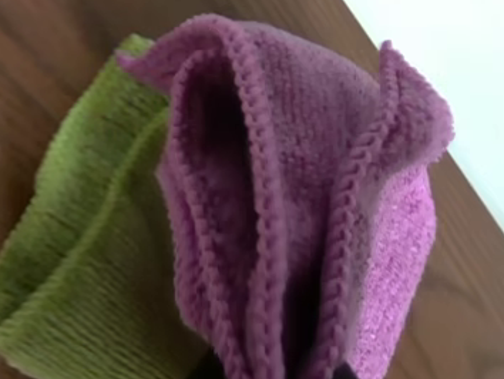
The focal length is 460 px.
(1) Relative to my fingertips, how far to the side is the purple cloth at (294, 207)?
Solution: right: 0.2 in
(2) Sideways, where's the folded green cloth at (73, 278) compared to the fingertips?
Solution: left: 2.0 in
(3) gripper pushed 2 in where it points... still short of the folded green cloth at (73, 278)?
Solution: no
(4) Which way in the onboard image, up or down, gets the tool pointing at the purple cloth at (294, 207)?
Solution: up
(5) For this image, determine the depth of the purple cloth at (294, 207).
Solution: about 3.2 in
